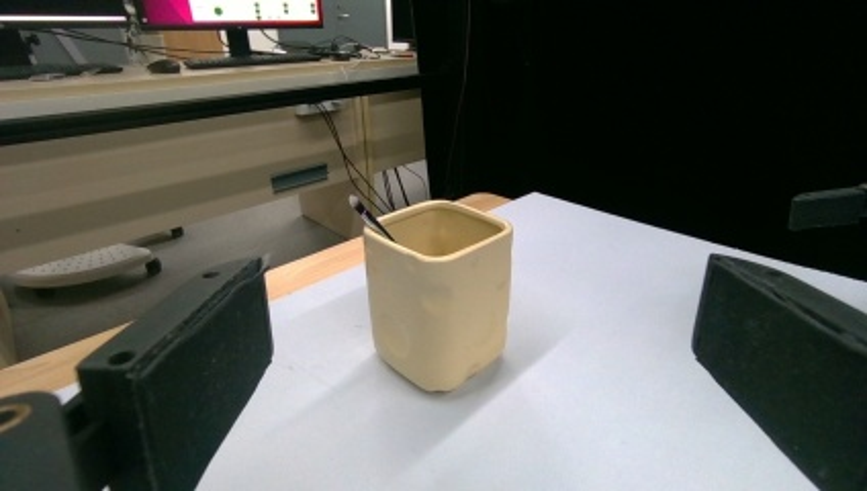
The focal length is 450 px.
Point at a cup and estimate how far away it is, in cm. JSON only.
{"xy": [438, 271], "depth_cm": 25.7}
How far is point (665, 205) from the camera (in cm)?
110.4
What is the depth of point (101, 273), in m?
1.57
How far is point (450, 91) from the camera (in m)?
1.40
